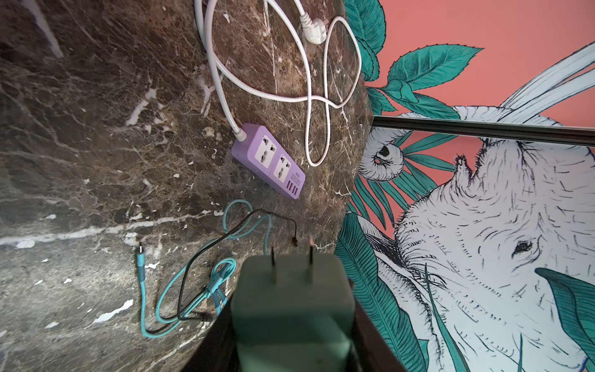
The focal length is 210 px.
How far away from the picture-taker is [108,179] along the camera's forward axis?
0.588ft

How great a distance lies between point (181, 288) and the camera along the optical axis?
0.258m

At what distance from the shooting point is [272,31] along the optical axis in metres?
0.296

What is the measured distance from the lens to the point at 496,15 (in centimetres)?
41.4

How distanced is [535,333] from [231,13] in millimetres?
915

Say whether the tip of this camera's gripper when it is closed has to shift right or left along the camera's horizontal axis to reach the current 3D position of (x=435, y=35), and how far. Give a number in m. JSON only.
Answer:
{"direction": "right", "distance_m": 0.337}

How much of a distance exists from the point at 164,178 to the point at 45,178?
0.081 metres

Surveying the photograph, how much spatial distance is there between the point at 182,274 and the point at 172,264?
22 millimetres

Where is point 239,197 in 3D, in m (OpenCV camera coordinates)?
(-0.079, 0.023, 0.309)

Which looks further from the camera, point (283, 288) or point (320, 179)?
point (320, 179)

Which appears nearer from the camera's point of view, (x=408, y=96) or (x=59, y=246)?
(x=59, y=246)

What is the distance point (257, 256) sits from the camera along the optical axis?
0.270 ft

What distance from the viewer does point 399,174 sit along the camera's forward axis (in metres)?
0.787

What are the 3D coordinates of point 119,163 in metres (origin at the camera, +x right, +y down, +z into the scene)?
(-0.151, -0.014, 0.183)

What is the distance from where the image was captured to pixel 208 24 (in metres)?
0.210

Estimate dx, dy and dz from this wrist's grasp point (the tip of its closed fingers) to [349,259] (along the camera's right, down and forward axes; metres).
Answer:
(0.214, 0.228, 0.687)

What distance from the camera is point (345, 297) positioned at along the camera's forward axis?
70 mm

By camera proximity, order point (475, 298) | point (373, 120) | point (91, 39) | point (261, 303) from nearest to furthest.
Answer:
point (261, 303) < point (91, 39) < point (475, 298) < point (373, 120)

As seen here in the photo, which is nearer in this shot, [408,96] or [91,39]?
[91,39]

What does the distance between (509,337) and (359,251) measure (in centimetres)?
41.7

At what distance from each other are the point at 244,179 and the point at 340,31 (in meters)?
0.379

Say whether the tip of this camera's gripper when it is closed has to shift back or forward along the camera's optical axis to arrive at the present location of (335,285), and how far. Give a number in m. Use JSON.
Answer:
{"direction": "back", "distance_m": 0.023}

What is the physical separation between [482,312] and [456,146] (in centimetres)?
48.0

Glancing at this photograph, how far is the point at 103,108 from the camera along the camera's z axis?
167mm

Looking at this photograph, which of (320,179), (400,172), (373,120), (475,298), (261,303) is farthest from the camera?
(373,120)

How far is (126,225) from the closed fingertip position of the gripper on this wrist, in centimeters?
18.7

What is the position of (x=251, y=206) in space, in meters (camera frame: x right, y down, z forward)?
(-0.066, 0.040, 0.336)
